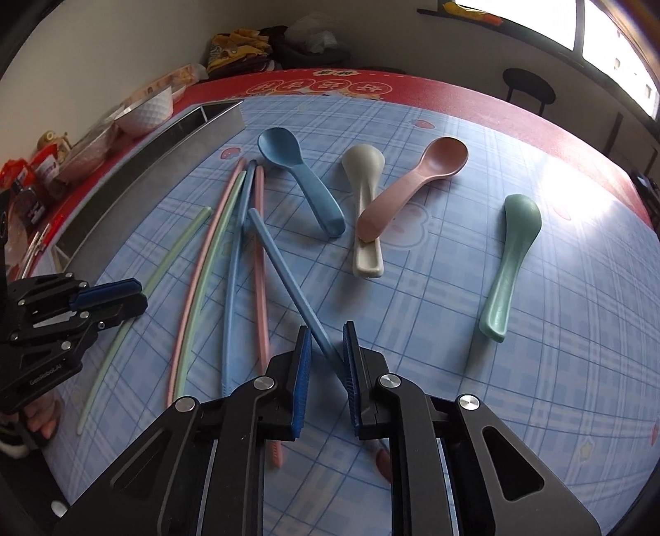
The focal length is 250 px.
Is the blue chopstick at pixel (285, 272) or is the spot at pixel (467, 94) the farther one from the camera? the spot at pixel (467, 94)
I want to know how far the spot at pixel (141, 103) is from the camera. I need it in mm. Looks like 379 millimetres.
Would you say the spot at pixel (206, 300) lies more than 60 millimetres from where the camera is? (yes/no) Yes
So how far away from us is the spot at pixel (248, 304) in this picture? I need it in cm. Close to 14.2 centimetres.
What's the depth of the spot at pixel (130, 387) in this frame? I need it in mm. The camera is 117 millimetres from the spot at pixel (130, 387).
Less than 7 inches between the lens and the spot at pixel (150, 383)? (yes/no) Yes
